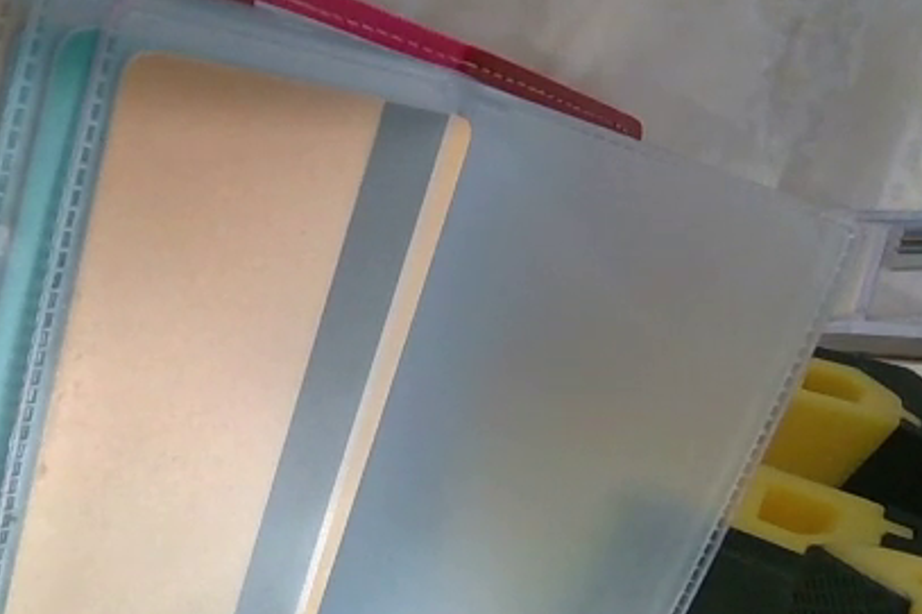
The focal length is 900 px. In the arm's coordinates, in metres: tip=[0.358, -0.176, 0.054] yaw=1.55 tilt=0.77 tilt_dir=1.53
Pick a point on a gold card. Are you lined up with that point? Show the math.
Gold card: at (182, 408)
Where the gripper would land, going straight down: (203, 459)
Offset right in the picture ≈ -0.002 m
Offset up in the picture ≈ 0.009 m
Picture right, in the arm's axes = (cos(yaw), sin(yaw)) = (cos(1.55), sin(1.55)) = (0.021, 1.000)
Picture up, in the arm's axes = (-sin(yaw), cos(yaw)) = (-1.000, 0.021)
Move = offset right × picture right + offset up × picture up = -0.002 × (0.021, 1.000) + 0.009 × (-1.000, 0.021) = (-0.009, -0.002) m
New position = tip + move = (0.358, -0.176) + (-0.009, -0.002) = (0.349, -0.178) m
Length of the move = √((-0.009)² + (-0.002)²) = 0.009 m
Lined up (within 0.02 m)? 0.009 < 0.02, so yes
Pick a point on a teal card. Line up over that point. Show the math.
Teal card: at (1, 454)
Where the gripper would land, going straight down: (203, 459)
Offset right in the picture ≈ -0.024 m
Offset up in the picture ≈ 0.014 m
Picture right, in the arm's axes = (cos(yaw), sin(yaw)) = (cos(1.55), sin(1.55)) = (0.021, 1.000)
Picture up, in the arm's axes = (-sin(yaw), cos(yaw)) = (-1.000, 0.021)
Move = offset right × picture right + offset up × picture up = -0.024 × (0.021, 1.000) + 0.014 × (-1.000, 0.021) = (-0.015, -0.024) m
New position = tip + move = (0.358, -0.176) + (-0.015, -0.024) = (0.343, -0.200) m
Length of the move = √((-0.015)² + (-0.024)²) = 0.028 m
Lined up to begin with (within 0.02 m)? 0.028 ≥ 0.02, so no
